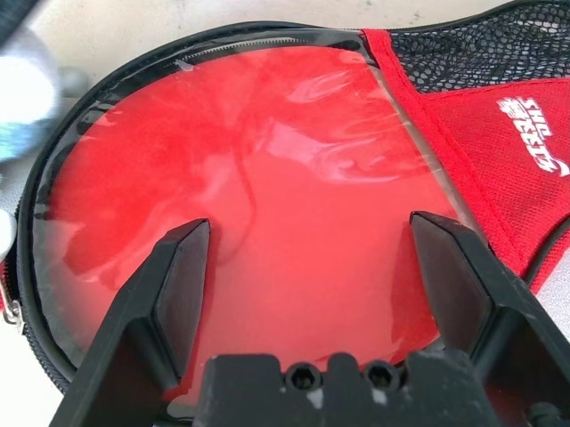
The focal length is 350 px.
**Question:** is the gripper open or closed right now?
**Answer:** The gripper is open, with its two jaws spread apart.

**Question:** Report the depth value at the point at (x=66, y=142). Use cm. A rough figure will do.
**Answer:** 15 centimetres

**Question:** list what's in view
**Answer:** black gripper jaws, zip case with clear window, red surface inside it, mesh panel, zipper pull, blurry pale object

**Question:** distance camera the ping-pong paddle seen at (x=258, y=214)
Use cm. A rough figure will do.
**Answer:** 14 centimetres

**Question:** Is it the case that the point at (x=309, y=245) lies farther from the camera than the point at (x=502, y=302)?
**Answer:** Yes

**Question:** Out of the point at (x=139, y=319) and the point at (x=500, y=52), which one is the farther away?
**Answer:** The point at (x=500, y=52)

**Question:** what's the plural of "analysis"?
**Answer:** The plural of "analysis" is "analyses".

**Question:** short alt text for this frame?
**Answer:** Gripper over a red and black zip case

